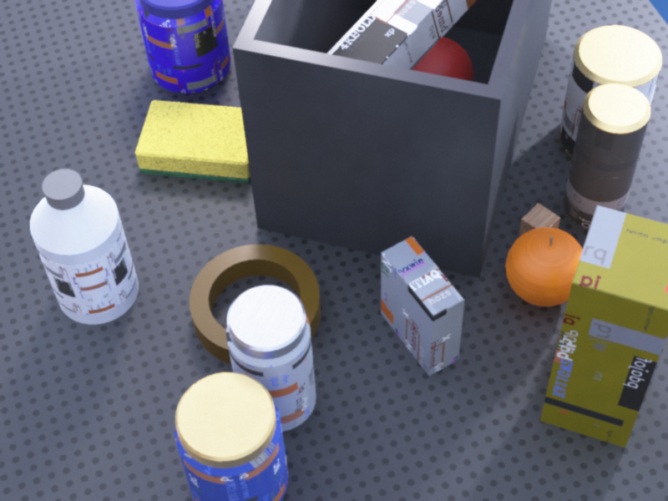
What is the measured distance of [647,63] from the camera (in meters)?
1.003

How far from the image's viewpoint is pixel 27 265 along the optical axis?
3.400 feet

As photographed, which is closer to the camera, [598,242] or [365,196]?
[598,242]

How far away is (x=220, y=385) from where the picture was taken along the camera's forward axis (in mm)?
836

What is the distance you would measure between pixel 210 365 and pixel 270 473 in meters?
0.153

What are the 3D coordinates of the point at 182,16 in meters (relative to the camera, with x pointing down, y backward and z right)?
(-0.210, -1.067, -0.136)

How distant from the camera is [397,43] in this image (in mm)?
980

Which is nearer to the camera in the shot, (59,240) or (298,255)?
(59,240)

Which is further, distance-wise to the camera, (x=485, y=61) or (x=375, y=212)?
(x=485, y=61)

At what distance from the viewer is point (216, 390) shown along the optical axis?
834 mm

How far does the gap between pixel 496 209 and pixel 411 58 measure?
149 millimetres

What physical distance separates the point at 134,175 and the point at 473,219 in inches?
12.94

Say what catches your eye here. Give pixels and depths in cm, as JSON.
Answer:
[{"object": "jar", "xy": [231, 440], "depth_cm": 81.1}, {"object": "box", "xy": [421, 305], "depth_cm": 89.8}]

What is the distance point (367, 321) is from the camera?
99.1 centimetres

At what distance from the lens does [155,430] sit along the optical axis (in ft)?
3.078

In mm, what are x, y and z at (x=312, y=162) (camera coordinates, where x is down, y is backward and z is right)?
(-71, -954, -17)

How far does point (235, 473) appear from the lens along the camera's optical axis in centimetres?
81.7
